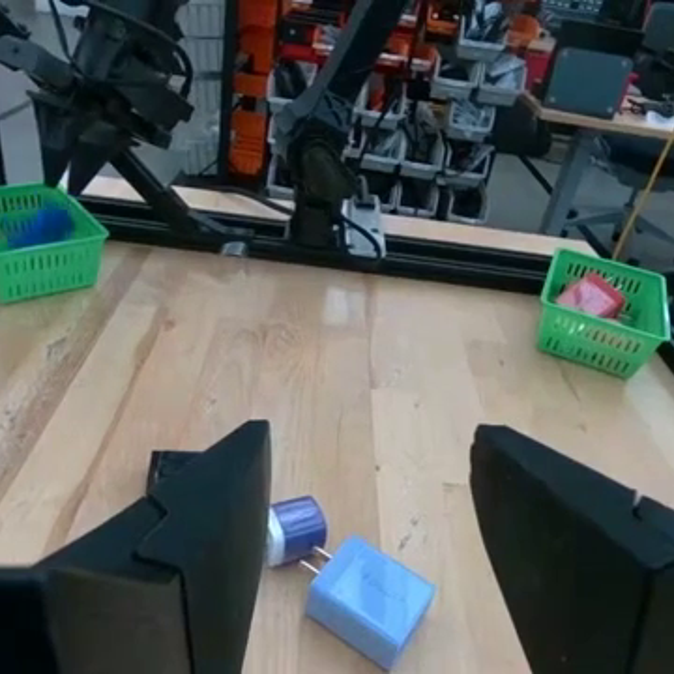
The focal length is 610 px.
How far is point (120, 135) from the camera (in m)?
0.54
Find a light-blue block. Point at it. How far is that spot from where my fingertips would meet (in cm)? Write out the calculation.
Where the fingertips would meet: at (369, 444), depth: about 10.9 cm
Light-blue block: at (371, 598), depth: about 31.2 cm
Forward = object depth - fingertip depth = 31.2 - 10.9 = 20.3 cm
Right of the fingertips: about 2.1 cm
Down from the fingertips: about 11.4 cm
Distance = sqrt(forward^2 + right^2 + down^2) = sqrt(20.3^2 + 2.1^2 + 11.4^2) = 23.4 cm
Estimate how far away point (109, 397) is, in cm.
45.6
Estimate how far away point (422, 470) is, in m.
0.43
